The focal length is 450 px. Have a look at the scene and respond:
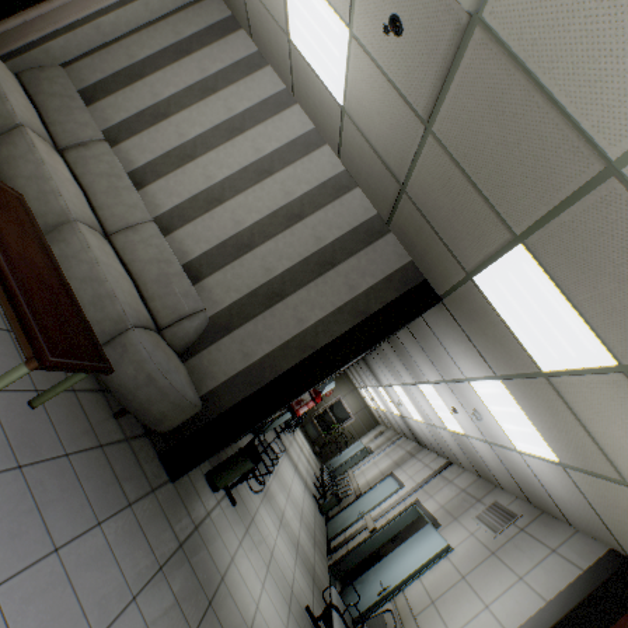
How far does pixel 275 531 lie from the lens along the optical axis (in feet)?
23.6

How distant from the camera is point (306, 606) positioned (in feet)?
21.1

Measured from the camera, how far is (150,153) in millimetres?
5197

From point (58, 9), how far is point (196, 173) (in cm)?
245

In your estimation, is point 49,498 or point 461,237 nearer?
point 49,498

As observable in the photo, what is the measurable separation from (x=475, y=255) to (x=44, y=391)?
3.30 meters

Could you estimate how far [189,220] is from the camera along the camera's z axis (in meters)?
5.06

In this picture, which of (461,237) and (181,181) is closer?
(461,237)

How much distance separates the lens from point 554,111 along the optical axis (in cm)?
201

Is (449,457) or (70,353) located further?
(449,457)

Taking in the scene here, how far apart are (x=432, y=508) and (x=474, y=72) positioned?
26.8 feet

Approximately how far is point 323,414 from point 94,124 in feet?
62.1

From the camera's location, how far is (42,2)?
15.7 feet

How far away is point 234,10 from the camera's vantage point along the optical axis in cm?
531

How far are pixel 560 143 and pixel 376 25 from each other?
61.7 inches

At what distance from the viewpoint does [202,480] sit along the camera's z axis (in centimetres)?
545

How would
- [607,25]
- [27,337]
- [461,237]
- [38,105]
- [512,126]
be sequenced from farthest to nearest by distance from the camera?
[38,105]
[461,237]
[27,337]
[512,126]
[607,25]

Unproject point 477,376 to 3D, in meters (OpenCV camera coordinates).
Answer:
(1.91, 0.70, 5.30)

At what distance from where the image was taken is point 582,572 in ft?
15.4

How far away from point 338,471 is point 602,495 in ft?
49.2

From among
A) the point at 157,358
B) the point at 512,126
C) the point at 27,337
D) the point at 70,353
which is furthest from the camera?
the point at 157,358

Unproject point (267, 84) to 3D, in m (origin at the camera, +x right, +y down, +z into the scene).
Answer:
(-0.59, -2.88, 5.34)

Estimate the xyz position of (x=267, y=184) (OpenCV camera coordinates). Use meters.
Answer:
(-0.55, -1.54, 5.12)
